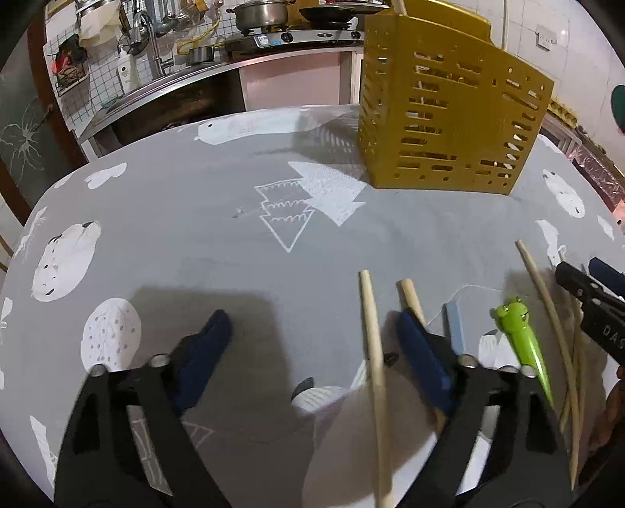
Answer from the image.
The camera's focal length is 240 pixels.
Give a pixel on the yellow utensil holder, and its distance along the optical axis in mm. If something is missing from the image, reply 'skip'.
=> 449,121, 129 mm
How much distance lies between point 492,272 and point 506,202, point to point (mm)?
=> ~96 mm
Point to the grey tablecloth. If something is missing from the image, reply 'skip'.
=> 175,218
